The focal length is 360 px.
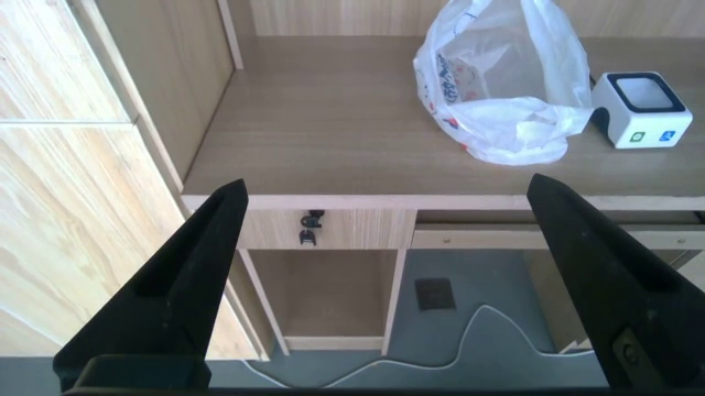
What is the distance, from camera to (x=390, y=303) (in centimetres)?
78.0

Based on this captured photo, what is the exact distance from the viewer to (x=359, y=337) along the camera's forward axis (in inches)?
36.98

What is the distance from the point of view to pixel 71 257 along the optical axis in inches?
23.04

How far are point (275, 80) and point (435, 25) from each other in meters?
0.29

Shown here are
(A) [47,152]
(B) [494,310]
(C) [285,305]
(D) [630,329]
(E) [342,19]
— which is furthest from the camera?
(B) [494,310]

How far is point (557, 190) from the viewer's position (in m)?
0.11

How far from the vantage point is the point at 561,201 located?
0.11 meters

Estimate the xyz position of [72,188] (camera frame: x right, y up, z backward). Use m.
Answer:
(-0.364, 0.027, -0.465)

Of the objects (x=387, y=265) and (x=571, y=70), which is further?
(x=387, y=265)

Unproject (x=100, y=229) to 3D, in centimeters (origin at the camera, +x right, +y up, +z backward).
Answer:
(-37.0, -3.0, -52.9)

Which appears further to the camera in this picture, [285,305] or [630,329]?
[285,305]

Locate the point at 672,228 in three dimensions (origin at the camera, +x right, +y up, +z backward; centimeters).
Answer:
(51.4, -3.0, -57.0)

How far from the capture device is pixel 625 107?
1.691 ft

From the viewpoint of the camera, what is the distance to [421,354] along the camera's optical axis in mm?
1024

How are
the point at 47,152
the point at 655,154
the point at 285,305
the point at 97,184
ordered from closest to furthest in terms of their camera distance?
the point at 47,152, the point at 97,184, the point at 655,154, the point at 285,305

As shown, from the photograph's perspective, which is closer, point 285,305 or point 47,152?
point 47,152

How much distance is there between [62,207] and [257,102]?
12.51 inches

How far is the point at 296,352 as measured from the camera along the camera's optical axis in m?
1.02

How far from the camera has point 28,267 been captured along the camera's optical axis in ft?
2.00

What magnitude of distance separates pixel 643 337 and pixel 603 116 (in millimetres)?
608

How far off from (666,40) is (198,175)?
1.01 meters

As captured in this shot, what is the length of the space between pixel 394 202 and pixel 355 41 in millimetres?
435

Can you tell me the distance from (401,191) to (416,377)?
0.71 m
